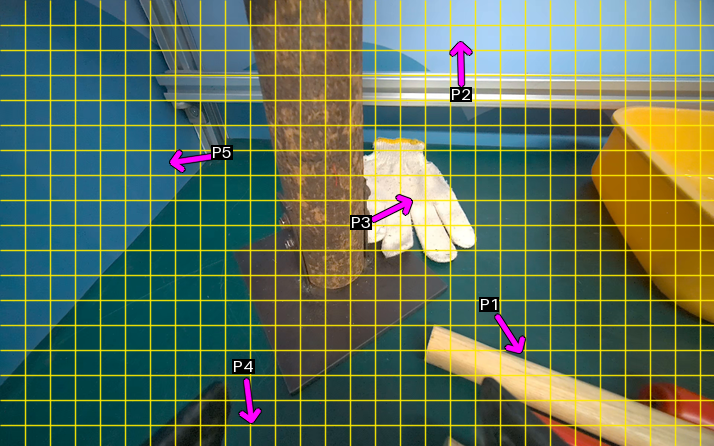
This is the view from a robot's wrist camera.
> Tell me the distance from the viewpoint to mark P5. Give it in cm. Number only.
35.3
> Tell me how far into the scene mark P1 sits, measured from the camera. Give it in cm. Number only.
17.2
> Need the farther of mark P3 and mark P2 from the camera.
mark P2
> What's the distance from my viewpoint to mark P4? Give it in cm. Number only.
14.9
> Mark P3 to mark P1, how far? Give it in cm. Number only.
16.0
